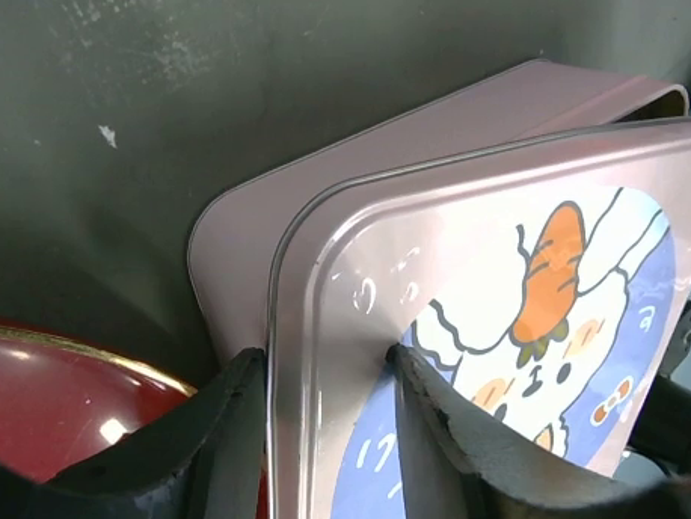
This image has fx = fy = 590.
**the depth at the spot at column 373, row 14?
A: 4.0 inches
B: 7.3 inches**
B

**From the camera's point of view, is the spot at column 82, row 297 more than 8.6 inches away?
A: Yes
B: No**
B

**Depth comparison between the spot at column 528, row 308 and the spot at column 445, row 211: which is farther?
A: the spot at column 445, row 211
B: the spot at column 528, row 308**
B

**Need depth of the spot at column 184, row 112 from the camera.
A: 6.2 inches
B: 3.4 inches
C: 11.4 inches
D: 20.8 inches**
A

**Distance to the spot at column 530, row 393 exceeds distance to the spot at column 58, row 374 by how much?**
1.4 inches

**Give the 3D distance separating the spot at column 58, row 374 and the spot at column 184, row 112.
A: 6.9 inches
B: 3.2 inches**
B

